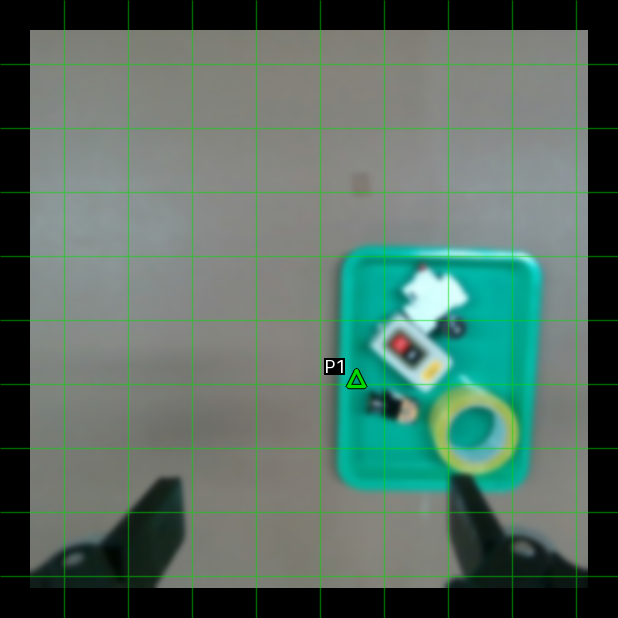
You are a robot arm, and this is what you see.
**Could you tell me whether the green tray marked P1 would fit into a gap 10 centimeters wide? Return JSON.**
{"value": false}

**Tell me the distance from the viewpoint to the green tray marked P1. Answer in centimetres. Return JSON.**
{"value_cm": 61.6}

